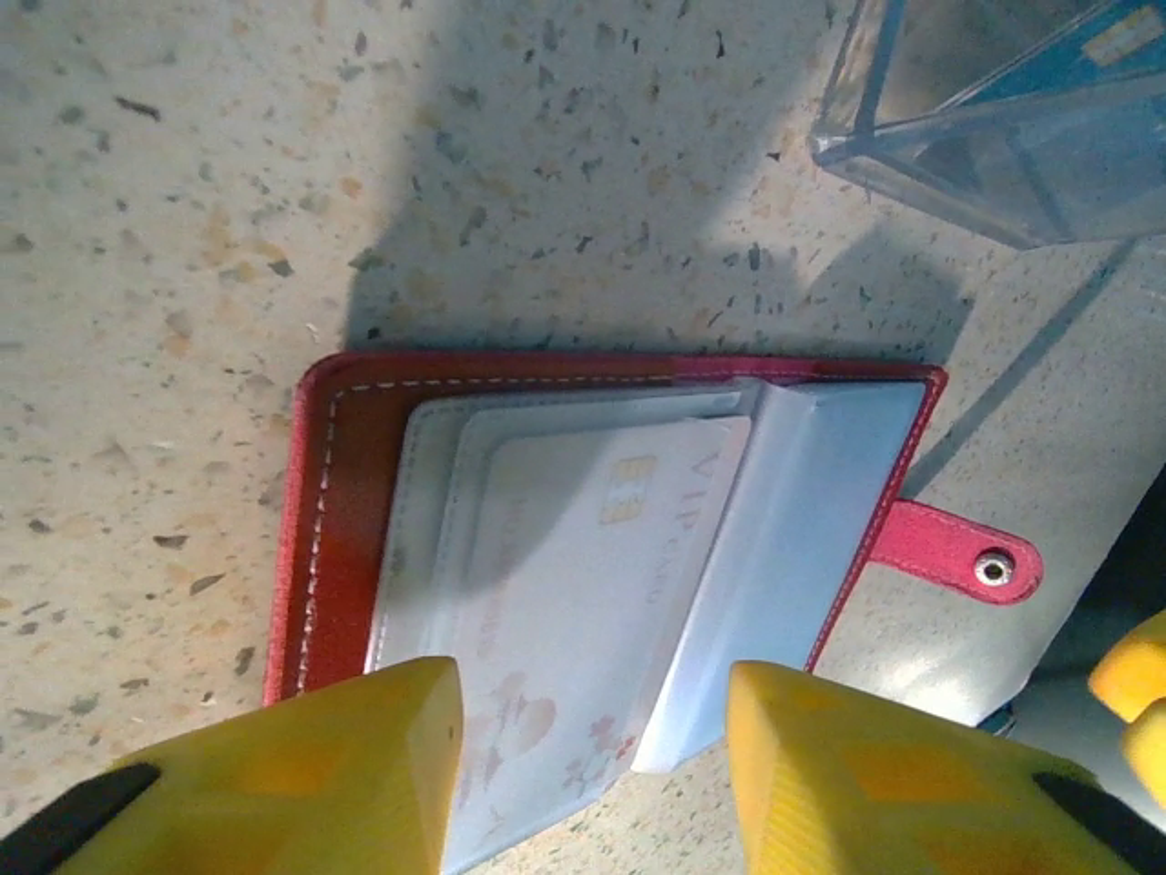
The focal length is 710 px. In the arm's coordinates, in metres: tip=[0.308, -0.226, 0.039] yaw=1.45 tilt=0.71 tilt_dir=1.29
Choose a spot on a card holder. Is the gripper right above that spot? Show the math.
Card holder: at (347, 511)
Where the gripper would land: (510, 613)
Gap right in the picture ≈ -0.020 m
Gap up in the picture ≈ 0.029 m
Picture right, in the arm's axes = (cos(yaw), sin(yaw)) = (cos(1.45), sin(1.45)) = (0.121, 0.993)
Picture up, in the arm's axes = (-sin(yaw), cos(yaw)) = (-0.993, 0.121)
Move = gap right · picture right + gap up · picture up = -0.020 · (0.121, 0.993) + 0.029 · (-0.993, 0.121) = (-0.031, -0.016) m
New position = tip + move = (0.308, -0.226) + (-0.031, -0.016) = (0.277, -0.242) m
Length of the move = √((-0.031)² + (-0.016)²) = 0.035 m
Lined up (within 0.02 m)? 0.035 ≥ 0.02, so no
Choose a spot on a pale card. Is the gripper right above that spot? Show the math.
Pale card: at (583, 547)
Where the gripper would land: (510, 613)
Gap right in the picture ≈ 0.013 m
Gap up in the picture ≈ 0.006 m
Picture right, in the arm's axes = (cos(yaw), sin(yaw)) = (cos(1.45), sin(1.45)) = (0.121, 0.993)
Picture up, in the arm's axes = (-sin(yaw), cos(yaw)) = (-0.993, 0.121)
Move = gap right · picture right + gap up · picture up = 0.013 · (0.121, 0.993) + 0.006 · (-0.993, 0.121) = (-0.004, 0.014) m
New position = tip + move = (0.308, -0.226) + (-0.004, 0.014) = (0.304, -0.212) m
Length of the move = √((-0.004)² + 0.014²) = 0.015 m
Lined up (within 0.02 m)? 0.015 < 0.02, so yes
